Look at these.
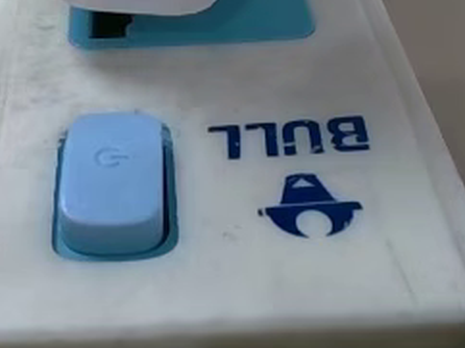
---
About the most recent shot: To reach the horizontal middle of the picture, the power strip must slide left.
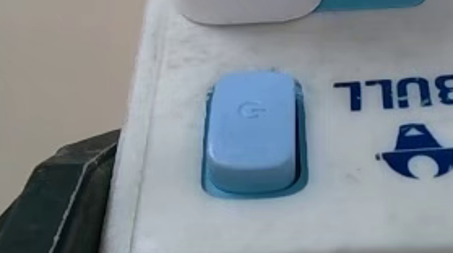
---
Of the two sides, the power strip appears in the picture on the right.
